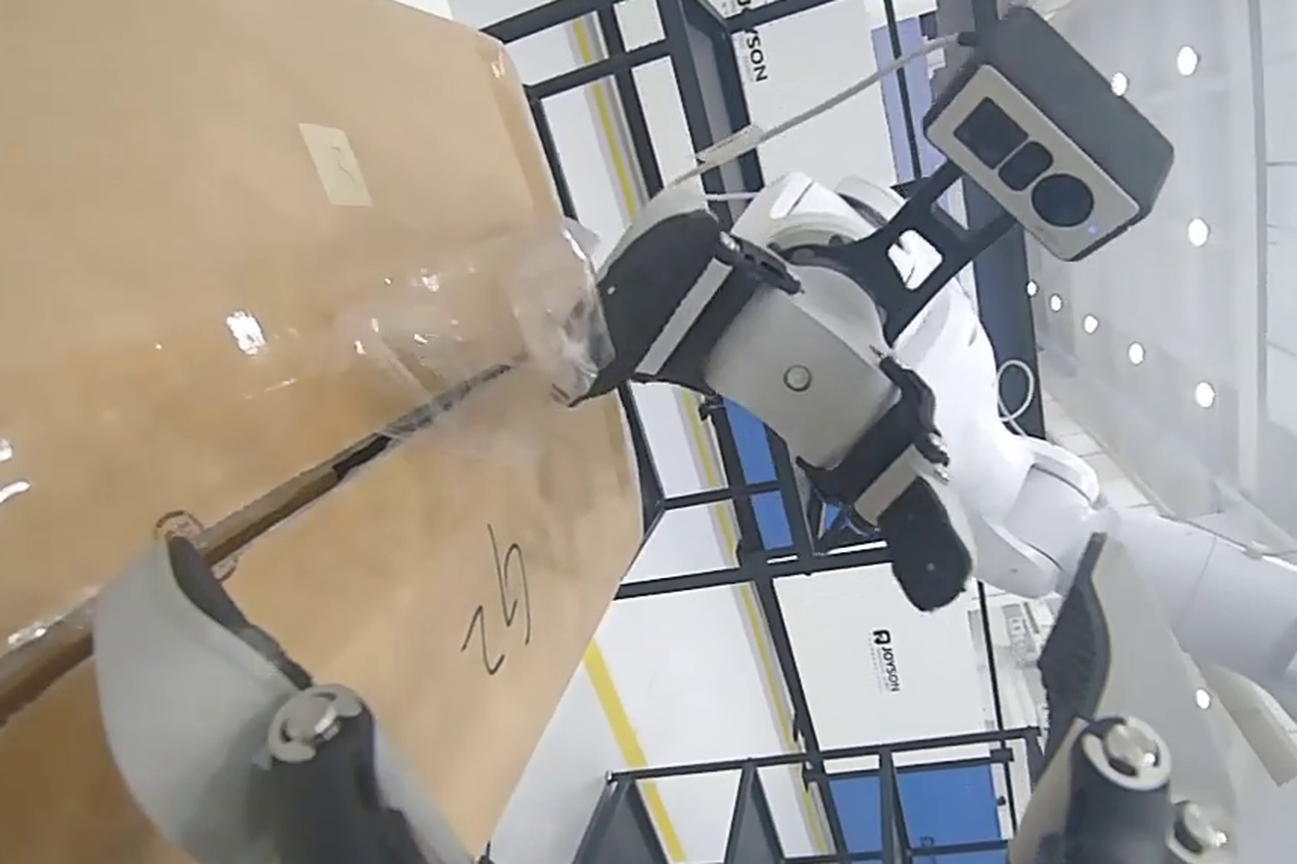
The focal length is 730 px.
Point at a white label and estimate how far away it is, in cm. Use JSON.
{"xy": [344, 185], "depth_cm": 18.8}
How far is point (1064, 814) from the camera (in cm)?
7.6
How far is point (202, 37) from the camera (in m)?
0.148
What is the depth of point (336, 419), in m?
0.173
